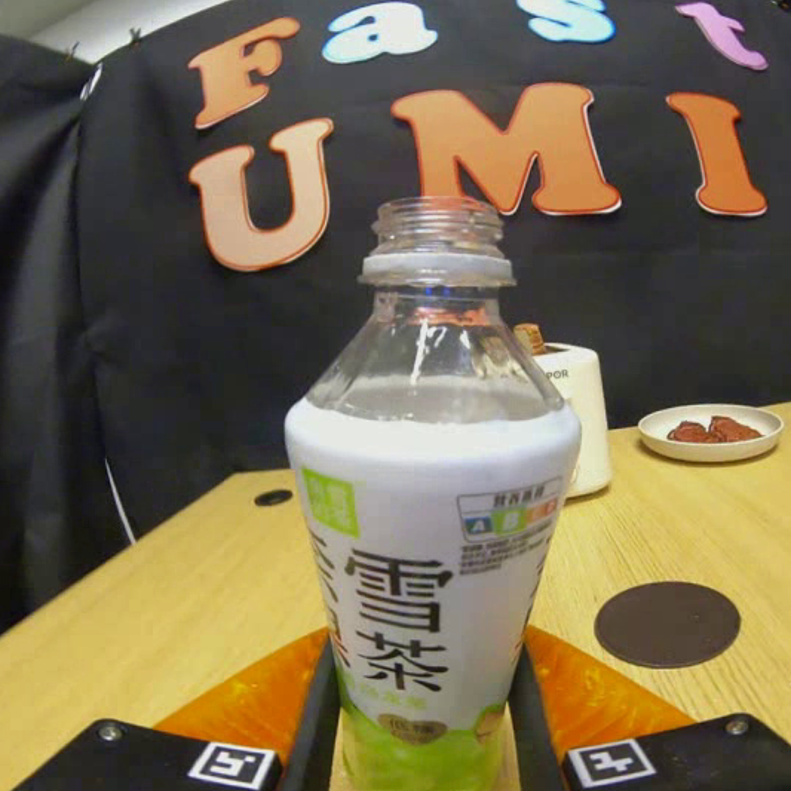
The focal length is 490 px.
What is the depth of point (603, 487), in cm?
44.6
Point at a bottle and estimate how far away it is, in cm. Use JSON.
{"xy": [432, 529], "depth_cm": 7.9}
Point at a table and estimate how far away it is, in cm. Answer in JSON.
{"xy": [177, 616], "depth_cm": 30.7}
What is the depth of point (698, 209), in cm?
62.7
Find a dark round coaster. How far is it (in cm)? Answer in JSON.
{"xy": [667, 624], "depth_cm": 23.7}
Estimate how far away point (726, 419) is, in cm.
53.1
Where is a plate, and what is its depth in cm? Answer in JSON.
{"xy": [710, 432], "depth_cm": 51.1}
